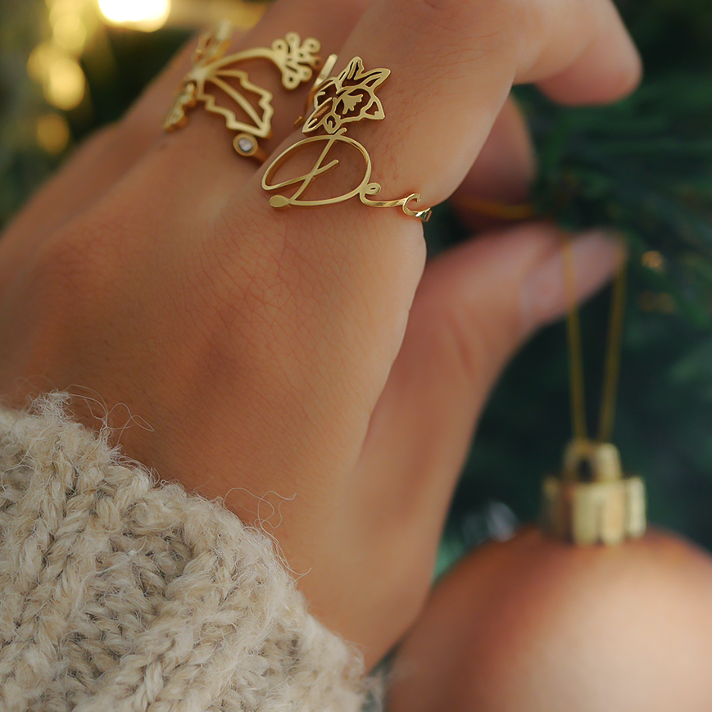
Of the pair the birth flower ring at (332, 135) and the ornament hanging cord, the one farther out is the ornament hanging cord.
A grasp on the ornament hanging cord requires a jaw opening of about 9 millimeters.
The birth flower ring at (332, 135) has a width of 20 millimeters.
